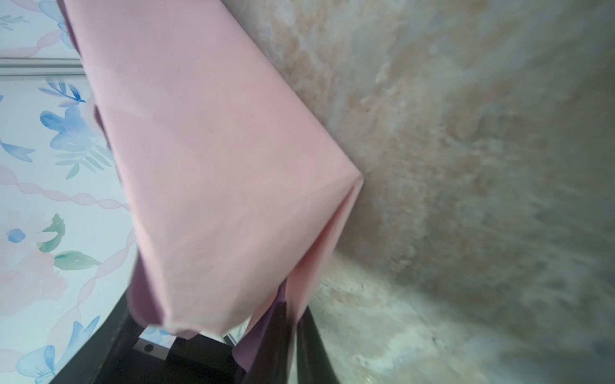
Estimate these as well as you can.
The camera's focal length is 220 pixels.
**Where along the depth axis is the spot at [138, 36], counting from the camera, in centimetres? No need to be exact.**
8 cm.

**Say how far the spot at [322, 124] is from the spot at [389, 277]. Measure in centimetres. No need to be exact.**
7 cm.

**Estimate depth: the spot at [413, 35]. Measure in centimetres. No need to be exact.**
6 cm.

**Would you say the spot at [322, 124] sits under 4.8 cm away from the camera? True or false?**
False.

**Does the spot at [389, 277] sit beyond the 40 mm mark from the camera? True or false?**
True.

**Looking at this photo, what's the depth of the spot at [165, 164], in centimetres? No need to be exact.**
6 cm.

